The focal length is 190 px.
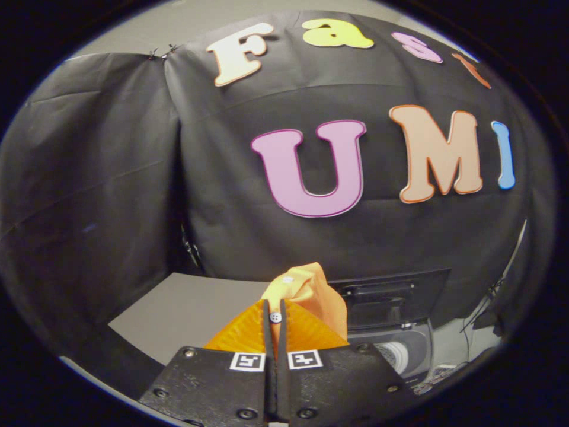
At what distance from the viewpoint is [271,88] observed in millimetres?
435

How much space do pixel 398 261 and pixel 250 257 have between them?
50.7 cm

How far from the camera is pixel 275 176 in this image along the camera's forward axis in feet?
1.76

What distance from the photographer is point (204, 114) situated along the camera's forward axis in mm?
514

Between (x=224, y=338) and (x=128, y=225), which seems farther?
(x=128, y=225)

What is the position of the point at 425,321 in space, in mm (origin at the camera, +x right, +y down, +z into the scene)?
(395, 333, 342)

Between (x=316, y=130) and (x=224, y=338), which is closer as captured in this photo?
(x=224, y=338)

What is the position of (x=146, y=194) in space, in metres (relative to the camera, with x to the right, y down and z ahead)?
(-0.433, -0.075, 0.497)

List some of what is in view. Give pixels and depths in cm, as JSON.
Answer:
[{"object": "grey tabletop", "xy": [189, 312], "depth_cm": 32.9}, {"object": "washing machine", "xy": [396, 332], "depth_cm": 36.4}]

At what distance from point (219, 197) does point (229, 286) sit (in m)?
0.33

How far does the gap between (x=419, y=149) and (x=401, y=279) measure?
1.235 ft

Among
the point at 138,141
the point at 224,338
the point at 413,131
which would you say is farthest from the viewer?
the point at 138,141

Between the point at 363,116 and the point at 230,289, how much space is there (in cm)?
58.7

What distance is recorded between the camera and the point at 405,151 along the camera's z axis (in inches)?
16.27

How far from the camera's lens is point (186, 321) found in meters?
0.30

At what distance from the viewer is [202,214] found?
0.65m

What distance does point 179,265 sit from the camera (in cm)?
63.4

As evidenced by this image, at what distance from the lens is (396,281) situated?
33.2cm
